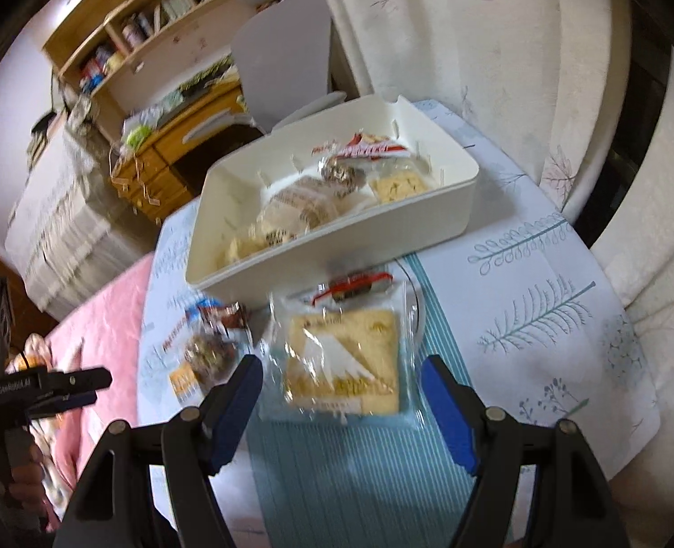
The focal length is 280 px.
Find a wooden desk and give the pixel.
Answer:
(180, 148)

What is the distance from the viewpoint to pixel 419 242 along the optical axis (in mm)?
271

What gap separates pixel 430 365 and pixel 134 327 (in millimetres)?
756

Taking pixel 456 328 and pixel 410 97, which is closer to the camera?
pixel 456 328

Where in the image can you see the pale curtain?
(497, 68)

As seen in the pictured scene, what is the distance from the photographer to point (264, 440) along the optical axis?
232mm

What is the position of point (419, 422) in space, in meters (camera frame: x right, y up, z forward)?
(0.070, -0.125, 0.201)

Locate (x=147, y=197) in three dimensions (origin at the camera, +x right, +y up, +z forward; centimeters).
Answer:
(-96.9, 40.3, 111.7)

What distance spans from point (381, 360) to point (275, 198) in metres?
0.226

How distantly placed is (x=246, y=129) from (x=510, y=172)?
1.558m

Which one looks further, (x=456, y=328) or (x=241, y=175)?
(x=241, y=175)

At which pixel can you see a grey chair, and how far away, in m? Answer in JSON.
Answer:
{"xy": [287, 54], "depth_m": 0.630}

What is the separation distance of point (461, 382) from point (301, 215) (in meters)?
0.233

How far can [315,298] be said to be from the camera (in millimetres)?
245

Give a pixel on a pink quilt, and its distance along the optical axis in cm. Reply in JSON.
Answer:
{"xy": [113, 318], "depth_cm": 64.2}

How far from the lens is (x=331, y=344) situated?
0.225 meters

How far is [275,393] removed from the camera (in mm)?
256

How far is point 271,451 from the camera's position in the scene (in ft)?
0.735

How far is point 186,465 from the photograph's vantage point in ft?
0.162

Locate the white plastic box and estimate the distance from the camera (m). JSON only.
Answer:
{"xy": [341, 256], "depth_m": 0.262}

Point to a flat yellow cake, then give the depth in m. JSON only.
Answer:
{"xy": [345, 367], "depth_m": 0.219}

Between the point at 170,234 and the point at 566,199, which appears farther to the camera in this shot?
the point at 170,234

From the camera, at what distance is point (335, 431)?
219 millimetres
